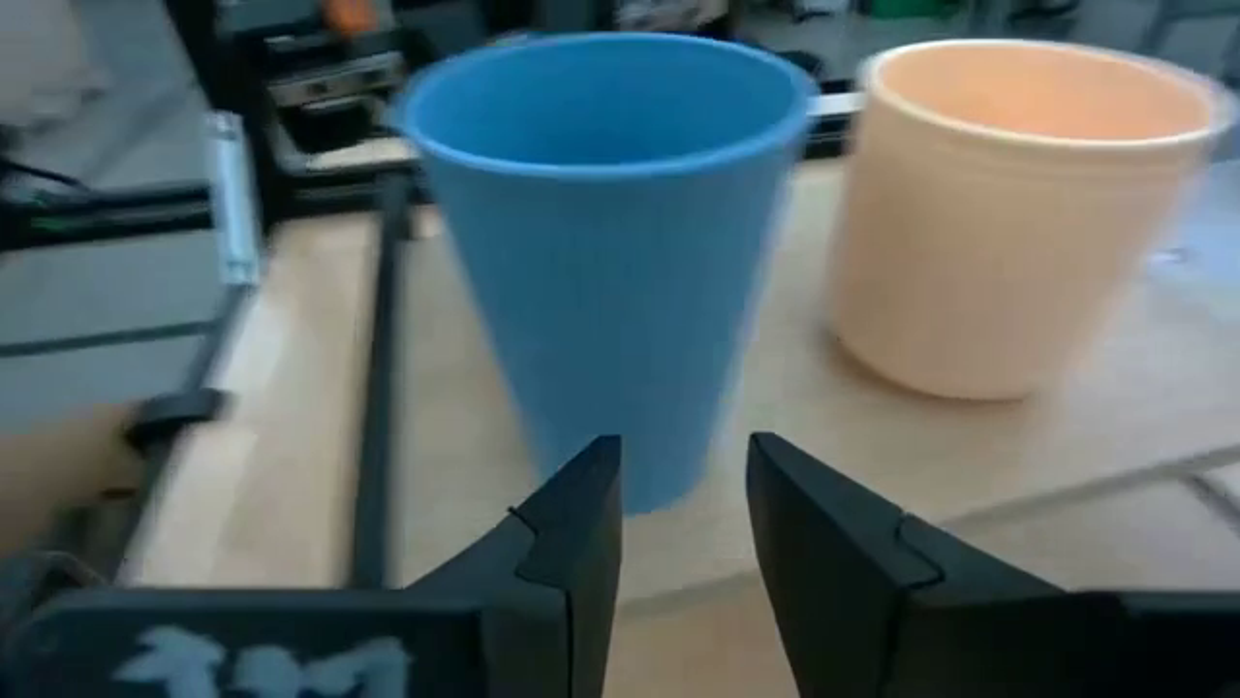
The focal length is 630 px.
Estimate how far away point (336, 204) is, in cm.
61.6
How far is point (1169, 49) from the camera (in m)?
2.993
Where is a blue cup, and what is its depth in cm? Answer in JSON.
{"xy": [609, 144], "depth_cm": 17.1}
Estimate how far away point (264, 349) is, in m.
0.465
